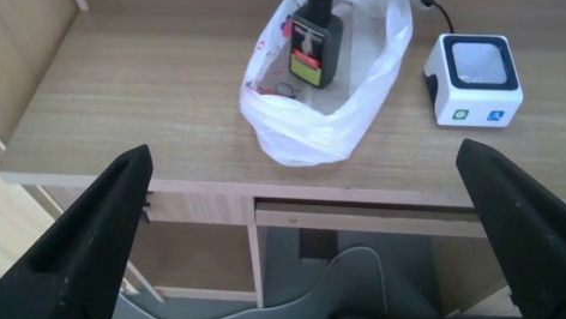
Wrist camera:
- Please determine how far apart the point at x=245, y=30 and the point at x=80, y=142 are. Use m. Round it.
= 0.31
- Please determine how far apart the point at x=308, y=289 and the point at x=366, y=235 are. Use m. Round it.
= 0.25
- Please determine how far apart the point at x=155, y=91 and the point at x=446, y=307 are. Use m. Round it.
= 0.93
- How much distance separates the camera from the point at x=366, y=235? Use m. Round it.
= 1.22
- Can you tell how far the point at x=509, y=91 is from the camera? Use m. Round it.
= 0.51
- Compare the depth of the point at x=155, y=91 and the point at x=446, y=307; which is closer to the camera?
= point at x=155, y=91
